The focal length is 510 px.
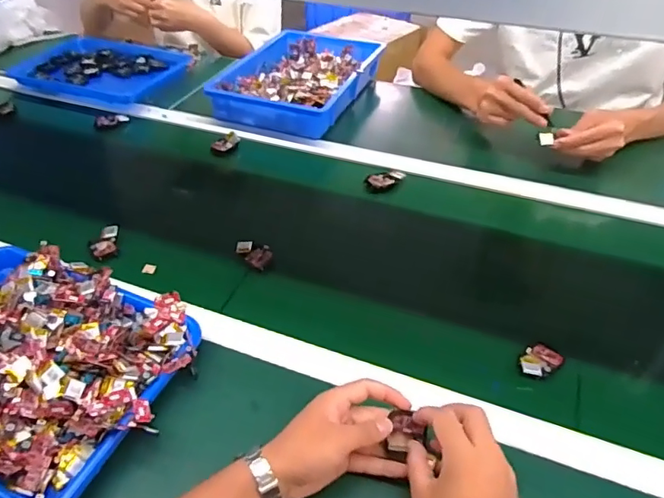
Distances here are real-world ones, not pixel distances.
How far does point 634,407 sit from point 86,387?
0.674m

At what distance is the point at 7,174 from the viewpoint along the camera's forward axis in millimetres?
831

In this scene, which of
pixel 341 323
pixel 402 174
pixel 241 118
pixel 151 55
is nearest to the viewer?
pixel 341 323

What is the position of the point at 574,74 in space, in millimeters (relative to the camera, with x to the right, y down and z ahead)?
(448, -322, 1022)

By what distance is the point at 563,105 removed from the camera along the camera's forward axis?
1047 mm

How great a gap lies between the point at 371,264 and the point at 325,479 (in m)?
0.449

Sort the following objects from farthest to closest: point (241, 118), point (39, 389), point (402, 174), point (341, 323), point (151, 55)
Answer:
1. point (151, 55)
2. point (241, 118)
3. point (402, 174)
4. point (341, 323)
5. point (39, 389)

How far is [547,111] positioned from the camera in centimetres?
84.6

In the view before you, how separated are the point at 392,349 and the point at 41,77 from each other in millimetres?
904

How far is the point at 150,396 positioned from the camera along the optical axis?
48.7 centimetres

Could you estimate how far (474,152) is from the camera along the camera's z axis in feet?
3.180

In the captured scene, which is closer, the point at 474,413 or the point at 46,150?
the point at 474,413

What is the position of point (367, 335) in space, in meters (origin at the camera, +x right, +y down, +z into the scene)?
(0.042, 0.106, 0.622)

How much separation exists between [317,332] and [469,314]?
1.256 feet

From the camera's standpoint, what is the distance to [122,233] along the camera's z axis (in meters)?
0.704

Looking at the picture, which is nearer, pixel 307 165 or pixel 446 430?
pixel 446 430

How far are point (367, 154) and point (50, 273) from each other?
0.541 meters

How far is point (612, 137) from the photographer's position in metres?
0.808

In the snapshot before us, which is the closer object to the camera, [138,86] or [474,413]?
[474,413]

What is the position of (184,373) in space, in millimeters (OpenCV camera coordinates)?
(-157, 133, 527)

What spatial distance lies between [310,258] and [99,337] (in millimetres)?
393

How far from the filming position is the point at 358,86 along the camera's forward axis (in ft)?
3.334

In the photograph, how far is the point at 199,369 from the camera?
0.543 metres
